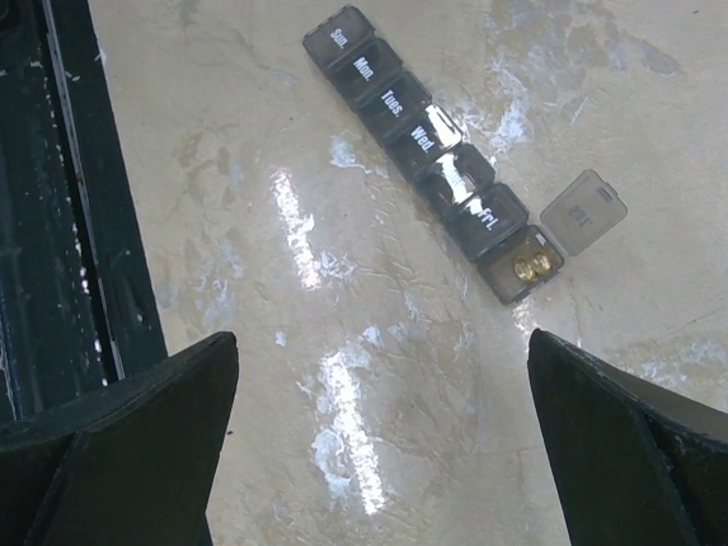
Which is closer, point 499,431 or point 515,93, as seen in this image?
point 499,431

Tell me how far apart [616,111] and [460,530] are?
245 mm

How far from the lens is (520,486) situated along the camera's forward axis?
9.88 inches

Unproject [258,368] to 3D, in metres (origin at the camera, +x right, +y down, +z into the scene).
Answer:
(-0.061, 0.056, 0.293)

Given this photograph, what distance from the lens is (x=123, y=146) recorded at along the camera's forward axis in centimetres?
34.2

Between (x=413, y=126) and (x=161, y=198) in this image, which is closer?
(x=413, y=126)

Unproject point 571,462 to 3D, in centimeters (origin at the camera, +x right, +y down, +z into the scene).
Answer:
(4.8, 4.4, 11.3)

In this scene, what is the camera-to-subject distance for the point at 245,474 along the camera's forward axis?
0.28 meters

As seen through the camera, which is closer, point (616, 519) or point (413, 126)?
point (616, 519)

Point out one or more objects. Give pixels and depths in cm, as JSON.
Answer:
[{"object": "strip", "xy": [428, 160], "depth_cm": 27.0}]

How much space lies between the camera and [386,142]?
279mm

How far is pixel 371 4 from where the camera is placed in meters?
0.32

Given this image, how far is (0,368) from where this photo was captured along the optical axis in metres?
0.32

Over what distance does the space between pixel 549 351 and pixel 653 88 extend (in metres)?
0.22

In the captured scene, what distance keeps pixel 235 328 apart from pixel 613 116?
25.0cm

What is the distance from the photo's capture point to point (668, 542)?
0.07m

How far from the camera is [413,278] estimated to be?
0.930ft

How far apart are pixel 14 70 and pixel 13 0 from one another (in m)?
0.06
